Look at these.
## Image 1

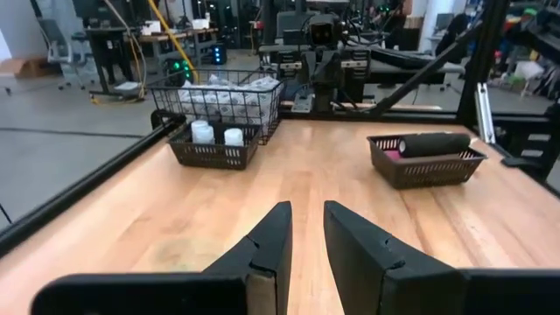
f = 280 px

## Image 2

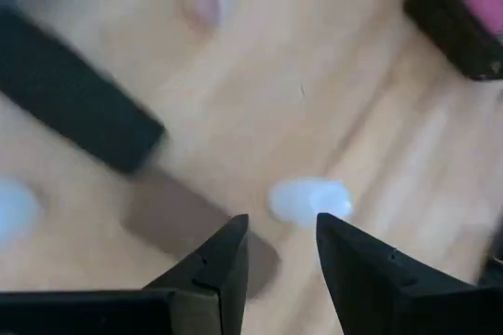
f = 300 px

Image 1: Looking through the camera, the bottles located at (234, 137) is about 51.3 centimetres away.
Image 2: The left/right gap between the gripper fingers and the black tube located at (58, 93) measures 12.2 centimetres left.
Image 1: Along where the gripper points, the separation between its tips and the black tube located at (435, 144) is 33.9 centimetres.
